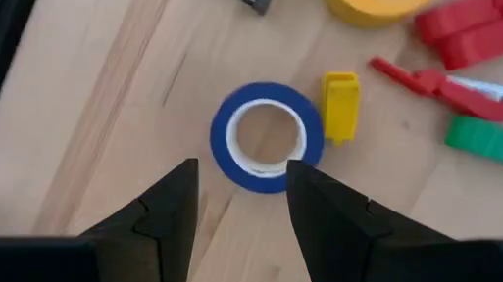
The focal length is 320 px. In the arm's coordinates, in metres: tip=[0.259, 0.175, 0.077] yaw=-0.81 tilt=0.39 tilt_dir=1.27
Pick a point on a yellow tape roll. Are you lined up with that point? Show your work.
Yellow tape roll: at (370, 8)
Going straight down, the gripper lands at: (261, 148)
Gap right in the picture ≈ 0.055 m
Gap up in the picture ≈ 0.076 m
Picture right, in the arm's axes = (cos(yaw), sin(yaw)) = (cos(-0.81), sin(-0.81)) = (0.689, -0.724)
Picture up, in the arm's axes = (-sin(yaw), cos(yaw)) = (0.724, 0.689)
Move = gap right · picture right + gap up · picture up = 0.055 · (0.689, -0.724) + 0.076 · (0.724, 0.689) = (0.093, 0.013) m
Goal = tip + move = (0.259, 0.175) + (0.093, 0.013) = (0.352, 0.188) m
Length of the move = √(0.093² + 0.013²) = 0.094 m
Lined up (within 0.02 m)? 0.094 ≥ 0.02, so no
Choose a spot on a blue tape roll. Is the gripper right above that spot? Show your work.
Blue tape roll: at (261, 177)
Going straight down, the gripper lands at: (261, 148)
Gap right in the picture ≈ 0.002 m
Gap up in the picture ≈ -0.013 m
Picture right, in the arm's axes = (cos(yaw), sin(yaw)) = (cos(-0.81), sin(-0.81)) = (0.689, -0.724)
Picture up, in the arm's axes = (-sin(yaw), cos(yaw)) = (0.724, 0.689)
Move = gap right · picture right + gap up · picture up = 0.002 · (0.689, -0.724) + (-0.013) · (0.724, 0.689) = (-0.008, -0.010) m
Goal = tip + move = (0.259, 0.175) + (-0.008, -0.010) = (0.251, 0.165) m
Length of the move = √((-0.008)² + (-0.010)²) = 0.013 m
Lined up (within 0.02 m)? 0.013 < 0.02, so yes
